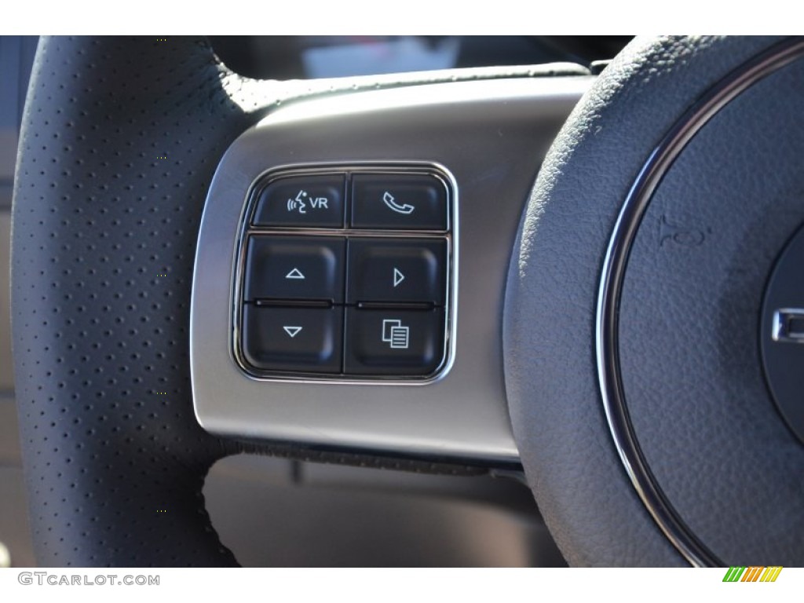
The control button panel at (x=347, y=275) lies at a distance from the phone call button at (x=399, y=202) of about 0.022 m.
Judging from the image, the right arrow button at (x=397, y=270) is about 0.024 m long.
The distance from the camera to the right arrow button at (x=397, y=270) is 0.290 m.
